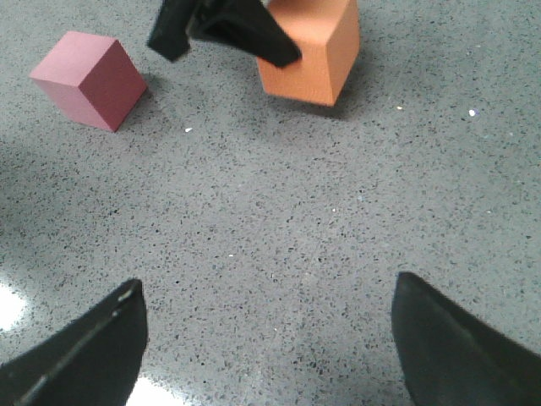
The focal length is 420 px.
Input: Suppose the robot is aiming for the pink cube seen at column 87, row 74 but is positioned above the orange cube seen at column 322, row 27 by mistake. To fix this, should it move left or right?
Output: Left.
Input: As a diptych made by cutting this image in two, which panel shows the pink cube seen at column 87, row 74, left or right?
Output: Left.
